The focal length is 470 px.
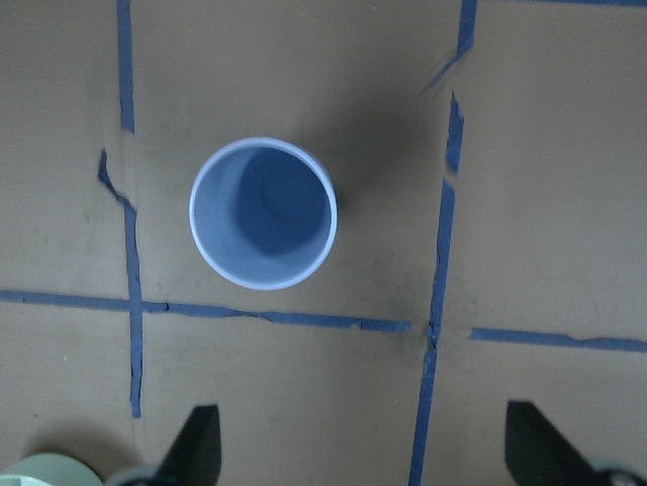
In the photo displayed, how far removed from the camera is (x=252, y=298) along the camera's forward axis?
0.367 meters

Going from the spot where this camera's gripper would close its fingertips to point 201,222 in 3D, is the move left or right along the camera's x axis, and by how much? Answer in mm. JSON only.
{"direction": "left", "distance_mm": 81}

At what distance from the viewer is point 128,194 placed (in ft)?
1.165

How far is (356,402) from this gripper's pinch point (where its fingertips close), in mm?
231

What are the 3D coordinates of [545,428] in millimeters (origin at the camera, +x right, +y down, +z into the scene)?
(58, 51, 125)

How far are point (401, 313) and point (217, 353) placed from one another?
0.151 meters

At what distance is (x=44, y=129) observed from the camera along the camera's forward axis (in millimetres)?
348

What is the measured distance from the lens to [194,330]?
14.76 inches

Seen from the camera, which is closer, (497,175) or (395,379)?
(497,175)

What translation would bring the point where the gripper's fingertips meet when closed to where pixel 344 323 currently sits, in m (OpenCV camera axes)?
(0.001, 0.005, 0.206)

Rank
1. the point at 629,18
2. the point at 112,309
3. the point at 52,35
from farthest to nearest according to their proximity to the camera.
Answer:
the point at 112,309, the point at 52,35, the point at 629,18

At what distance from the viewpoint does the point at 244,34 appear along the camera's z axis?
0.326 meters

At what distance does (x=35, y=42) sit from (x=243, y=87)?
6.08 inches

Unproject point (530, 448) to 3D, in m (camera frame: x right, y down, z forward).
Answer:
(0.055, 0.057, 0.128)

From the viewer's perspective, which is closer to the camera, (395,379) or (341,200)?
(341,200)

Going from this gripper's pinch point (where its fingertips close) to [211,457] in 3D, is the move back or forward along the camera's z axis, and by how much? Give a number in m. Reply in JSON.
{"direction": "back", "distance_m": 0.025}

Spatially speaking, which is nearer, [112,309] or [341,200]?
[341,200]

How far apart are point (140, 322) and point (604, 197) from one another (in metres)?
0.365

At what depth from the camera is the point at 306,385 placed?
0.379 metres

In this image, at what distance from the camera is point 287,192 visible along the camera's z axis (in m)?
0.344

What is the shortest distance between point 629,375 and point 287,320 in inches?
10.58

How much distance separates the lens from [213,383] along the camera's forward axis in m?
0.384

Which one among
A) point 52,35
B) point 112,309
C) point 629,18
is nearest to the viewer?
point 629,18

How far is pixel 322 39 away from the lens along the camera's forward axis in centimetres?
32.4

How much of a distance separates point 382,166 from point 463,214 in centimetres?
6.9

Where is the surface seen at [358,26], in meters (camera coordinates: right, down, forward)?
(0.020, -0.146, 0.320)

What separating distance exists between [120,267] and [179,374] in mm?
99
